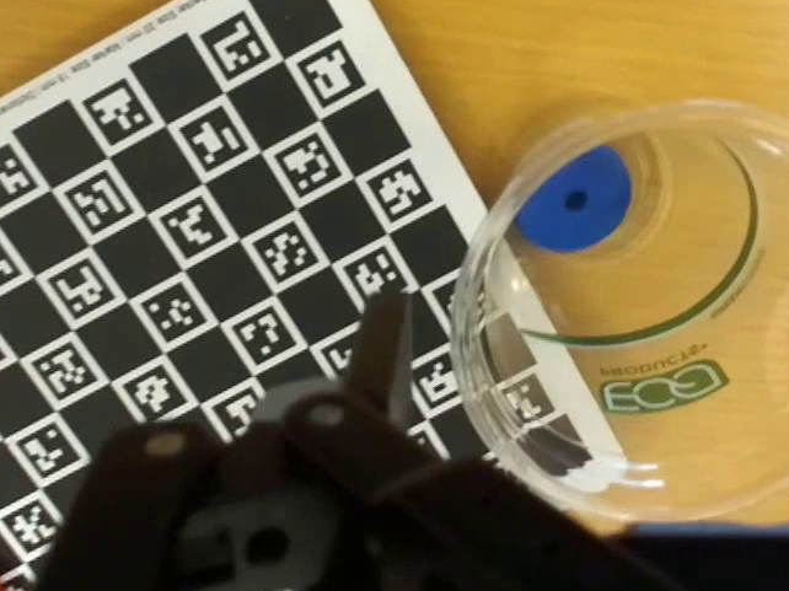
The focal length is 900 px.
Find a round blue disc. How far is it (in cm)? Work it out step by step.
Position in the image: (577, 205)
Edges: (535, 245), (626, 166)
Apparent span = √((626 − 535)² + (245 − 166)²) = 121 px
Actual span ≈ 3.4 cm
Distance = focal length × actual span / apparent span = 900 × 3.4 / 121 = 25.3 cm
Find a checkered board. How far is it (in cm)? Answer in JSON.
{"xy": [145, 230], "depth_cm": 27.1}
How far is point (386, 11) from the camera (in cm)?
26.7
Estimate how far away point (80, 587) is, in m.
0.085
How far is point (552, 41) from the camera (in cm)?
27.3
